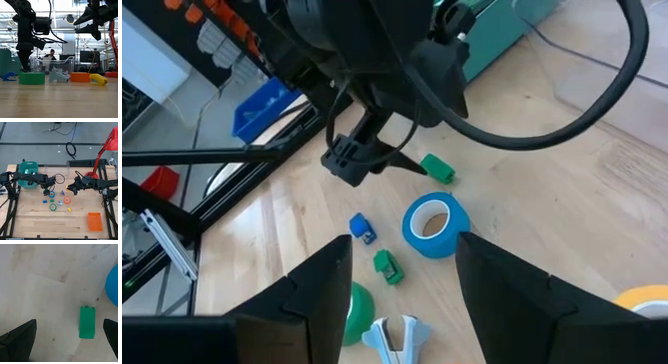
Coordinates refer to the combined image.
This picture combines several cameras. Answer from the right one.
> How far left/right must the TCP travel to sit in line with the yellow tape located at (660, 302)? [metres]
0.159 m to the right.
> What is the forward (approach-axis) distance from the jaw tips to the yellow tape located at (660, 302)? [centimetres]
About 6.5 cm.
